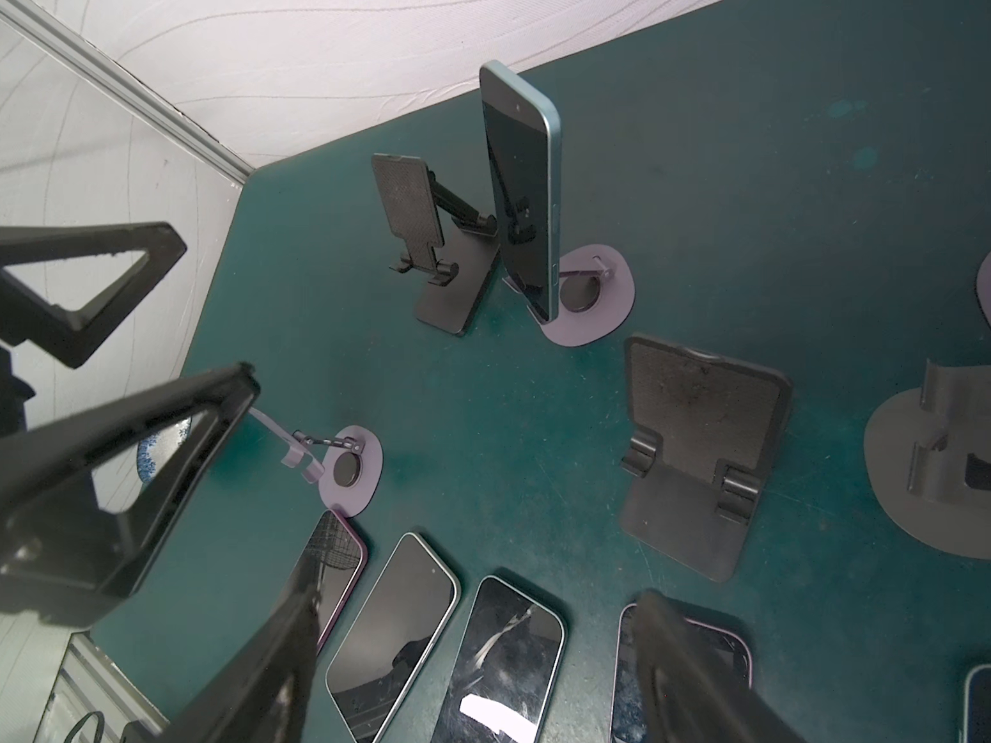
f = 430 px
Does reaching the phone located at (416,593) mean moving the hand left or right?
A: right
B: left
B
The stand located at (412,193) closer than 10 centimeters to the fingertips?
A: Yes
B: No
B
Measured only along the gripper's pointing direction, how far away from the fingertips is the phone located at (416,593)?
A: 8.2 centimeters
B: 3.8 centimeters
C: 38.4 centimeters
D: 17.7 centimeters
D
